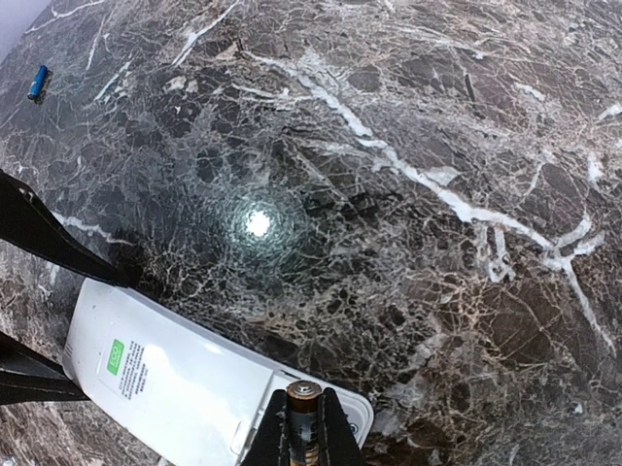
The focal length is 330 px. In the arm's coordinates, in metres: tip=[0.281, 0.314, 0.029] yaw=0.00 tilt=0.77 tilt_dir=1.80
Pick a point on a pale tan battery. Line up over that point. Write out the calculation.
Pale tan battery: pixel (303, 392)
Going straight down, the gripper lands at: (303, 402)
Gap right in the picture ≈ 0.004 m
Gap up in the picture ≈ 0.006 m
Picture right, in the arm's axes = (cos(yaw), sin(yaw)) = (cos(0.00), sin(0.00)) = (1.000, 0.000)
Picture up, in the arm's axes = (-sin(yaw), cos(yaw)) = (0.000, 1.000)
Move = gap right · picture right + gap up · picture up = 0.004 · (1.000, 0.000) + 0.006 · (0.000, 1.000) = (0.004, 0.006) m
New position = tip + move = (0.281, 0.314) + (0.004, 0.006) = (0.285, 0.320) m
Distance to move = √(0.004² + 0.006²) = 0.007 m
Lined up before moving (within 0.02 m)? 0.007 < 0.02, so yes
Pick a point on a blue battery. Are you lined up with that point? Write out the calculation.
Blue battery: pixel (42, 75)
Going straight down, the gripper lands at: (303, 402)
Gap right in the picture ≈ -0.271 m
Gap up in the picture ≈ 0.245 m
Picture right, in the arm's axes = (cos(yaw), sin(yaw)) = (cos(0.00), sin(0.00)) = (1.000, 0.000)
Picture up, in the arm's axes = (-sin(yaw), cos(yaw)) = (0.000, 1.000)
Move = gap right · picture right + gap up · picture up = -0.271 · (1.000, 0.000) + 0.245 · (0.000, 1.000) = (-0.271, 0.245) m
New position = tip + move = (0.281, 0.314) + (-0.271, 0.245) = (0.010, 0.559) m
Distance to move = √((-0.271)² + 0.245²) = 0.365 m
Lined up (within 0.02 m)? 0.365 ≥ 0.02, so no
